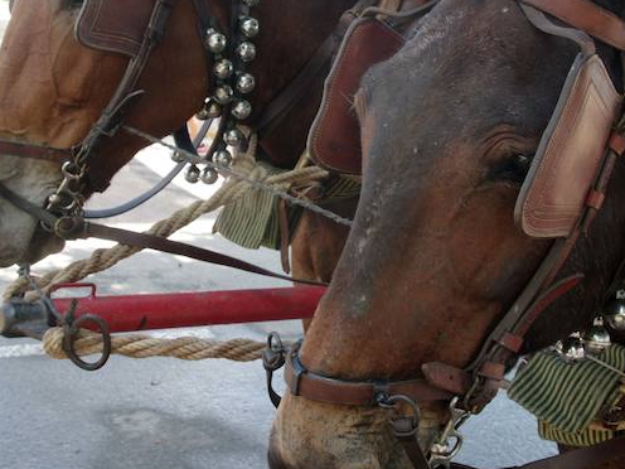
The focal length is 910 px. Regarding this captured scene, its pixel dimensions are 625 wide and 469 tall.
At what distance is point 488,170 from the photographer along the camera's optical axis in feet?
4.57

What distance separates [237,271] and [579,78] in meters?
5.05

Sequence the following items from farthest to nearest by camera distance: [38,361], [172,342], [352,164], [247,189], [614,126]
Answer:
[38,361], [247,189], [172,342], [352,164], [614,126]

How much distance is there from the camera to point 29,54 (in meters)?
2.41

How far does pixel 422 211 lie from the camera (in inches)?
55.2

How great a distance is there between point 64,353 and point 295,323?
11.2 ft

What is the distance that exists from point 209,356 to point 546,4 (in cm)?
131

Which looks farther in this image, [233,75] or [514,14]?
[233,75]

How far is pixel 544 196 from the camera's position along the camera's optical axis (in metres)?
1.34

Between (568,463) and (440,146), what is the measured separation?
867 mm

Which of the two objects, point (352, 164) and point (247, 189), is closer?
point (352, 164)

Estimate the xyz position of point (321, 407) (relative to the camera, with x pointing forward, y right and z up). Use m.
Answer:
(1.47, 0.02, -0.28)

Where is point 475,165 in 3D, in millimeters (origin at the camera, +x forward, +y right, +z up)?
(1386, 250, 105)

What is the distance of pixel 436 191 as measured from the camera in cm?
139

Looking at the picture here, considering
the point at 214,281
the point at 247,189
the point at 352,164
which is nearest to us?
the point at 352,164

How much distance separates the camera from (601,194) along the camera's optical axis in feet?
4.75

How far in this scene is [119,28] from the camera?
2.35 m

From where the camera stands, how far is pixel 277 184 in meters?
2.61

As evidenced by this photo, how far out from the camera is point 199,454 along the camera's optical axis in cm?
399

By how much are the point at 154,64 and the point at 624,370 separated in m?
1.46

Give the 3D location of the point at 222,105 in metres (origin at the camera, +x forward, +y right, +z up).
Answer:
(2.65, -0.26, 0.38)

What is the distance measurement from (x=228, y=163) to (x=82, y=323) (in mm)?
722
